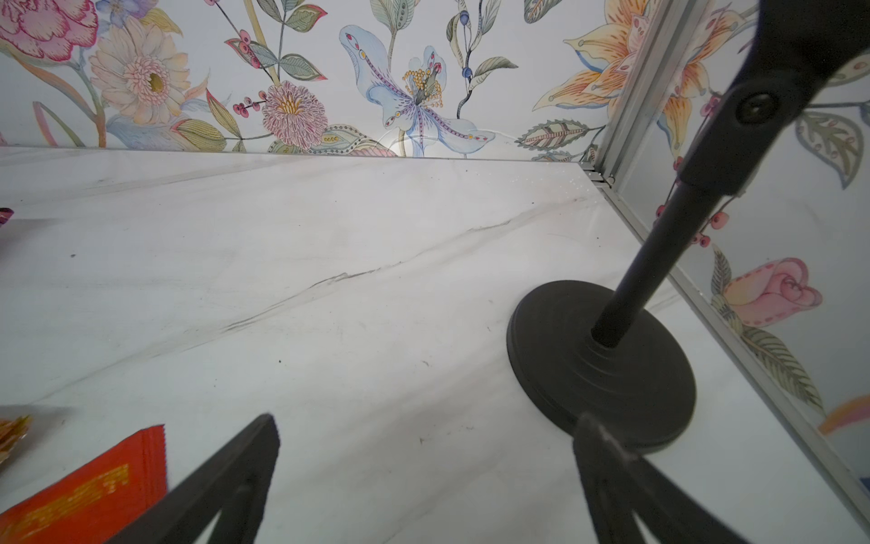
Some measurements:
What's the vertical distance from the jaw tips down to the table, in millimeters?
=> 87 millimeters
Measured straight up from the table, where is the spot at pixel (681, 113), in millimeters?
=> 75 millimeters
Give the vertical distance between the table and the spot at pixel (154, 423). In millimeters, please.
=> 0 millimeters
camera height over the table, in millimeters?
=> 188 millimeters
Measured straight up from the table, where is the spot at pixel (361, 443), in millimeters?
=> 0 millimeters
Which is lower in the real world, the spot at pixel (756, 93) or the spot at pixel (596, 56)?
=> the spot at pixel (596, 56)
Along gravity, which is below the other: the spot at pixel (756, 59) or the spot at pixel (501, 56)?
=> the spot at pixel (501, 56)
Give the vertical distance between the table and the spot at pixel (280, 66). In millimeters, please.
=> 87 millimeters
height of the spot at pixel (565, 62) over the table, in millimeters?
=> 103 millimeters
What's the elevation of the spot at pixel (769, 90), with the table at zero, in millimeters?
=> 162 millimeters
